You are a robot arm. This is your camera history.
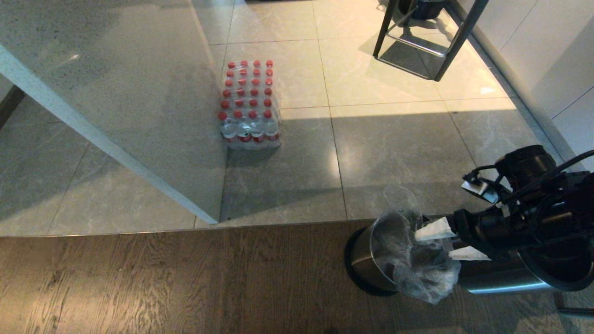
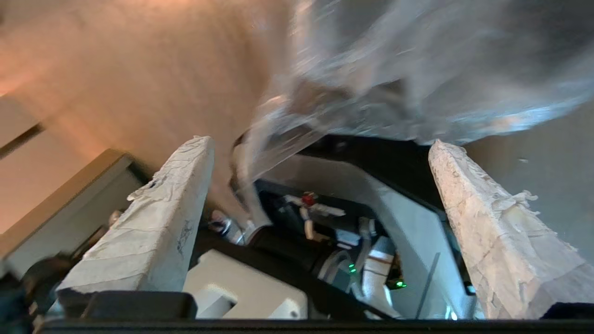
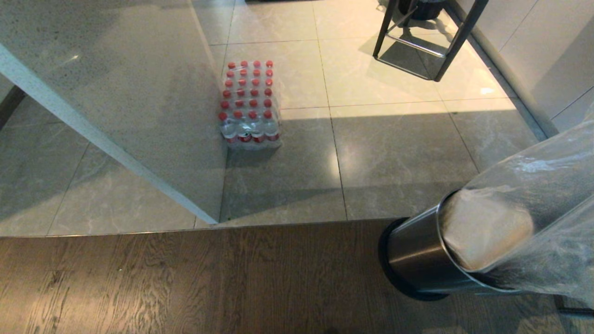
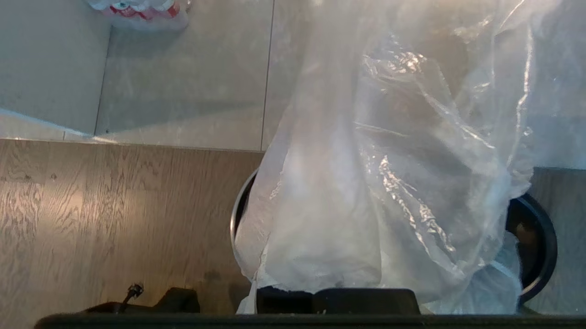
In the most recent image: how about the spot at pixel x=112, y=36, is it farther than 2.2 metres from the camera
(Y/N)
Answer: N
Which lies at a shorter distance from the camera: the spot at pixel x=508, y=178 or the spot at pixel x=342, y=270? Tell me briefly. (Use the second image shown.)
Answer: That's the spot at pixel x=342, y=270.
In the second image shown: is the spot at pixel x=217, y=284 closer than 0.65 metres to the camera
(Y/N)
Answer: Y
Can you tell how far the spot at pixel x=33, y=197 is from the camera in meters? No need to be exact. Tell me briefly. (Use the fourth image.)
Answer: Roughly 0.87 metres.
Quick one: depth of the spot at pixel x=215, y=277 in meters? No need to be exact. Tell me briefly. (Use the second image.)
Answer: Around 0.44 metres.
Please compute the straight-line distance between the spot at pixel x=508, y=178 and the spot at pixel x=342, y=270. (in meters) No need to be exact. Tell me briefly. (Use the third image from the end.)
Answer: About 0.41 metres, straight-line.
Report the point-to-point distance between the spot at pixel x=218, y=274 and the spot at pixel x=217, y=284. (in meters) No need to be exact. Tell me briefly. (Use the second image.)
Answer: About 0.02 metres, straight-line.
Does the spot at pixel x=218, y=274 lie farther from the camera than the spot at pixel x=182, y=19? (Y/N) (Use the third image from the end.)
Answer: N
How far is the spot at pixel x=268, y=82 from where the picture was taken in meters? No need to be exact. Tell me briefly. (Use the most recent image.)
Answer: I'd say 0.85 metres.
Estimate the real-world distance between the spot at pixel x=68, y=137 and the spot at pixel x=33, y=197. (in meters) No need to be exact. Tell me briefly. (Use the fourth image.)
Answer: Close to 0.20 metres.
